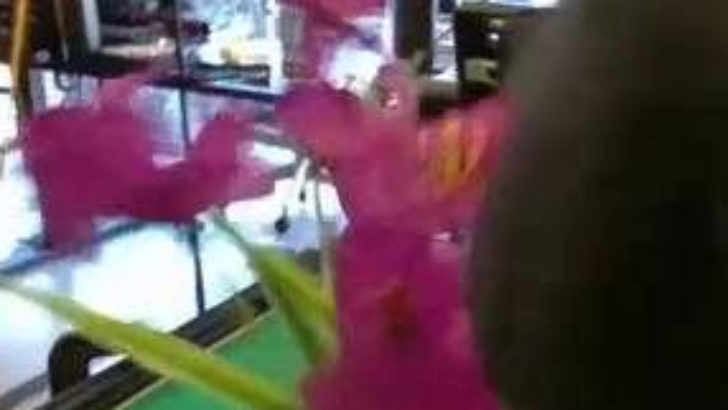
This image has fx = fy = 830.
Question: What's the as-the-crow-flies distance from the spot at (525, 388) to the magenta spray at (372, 319) in millimeters?
Answer: ~41mm

Question: From this vantage point, how far off is the magenta spray at (372, 319) in millimeters?
Answer: ~110mm

Question: Estimate the distance from the camera to the spot at (596, 261). Report lengths in millimeters.
Answer: ~64mm

Question: Now find how far the spot at (398, 355) is from the spot at (197, 54). Report lengths in millimeters.
Answer: ~2447mm

